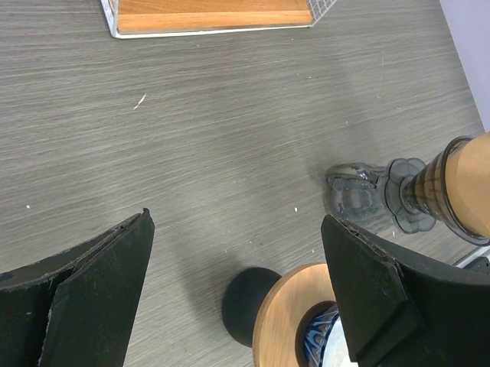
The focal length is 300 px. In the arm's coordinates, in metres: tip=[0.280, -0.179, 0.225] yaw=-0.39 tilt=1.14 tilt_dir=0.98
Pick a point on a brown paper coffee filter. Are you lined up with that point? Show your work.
Brown paper coffee filter: pixel (468, 166)
Where the gripper would land if lowered straight down: (167, 238)
Offset right in the picture ≈ 0.223 m
Offset up in the picture ≈ 0.057 m
Picture right, in the arm's axes = (cos(yaw), sin(yaw)) = (cos(-0.39), sin(-0.39)) = (0.925, -0.380)
Picture up, in the arm's axes = (-sin(yaw), cos(yaw)) = (0.380, 0.925)
Move = offset right × picture right + offset up × picture up = 0.223 × (0.925, -0.380) + 0.057 × (0.380, 0.925) = (0.228, -0.032) m
New position = tip + move = (0.280, -0.179) + (0.228, -0.032) = (0.508, -0.211) m
Distance to move = √(0.228² + (-0.032)²) = 0.230 m
Lined up (within 0.02 m)? 0.230 ≥ 0.02, so no
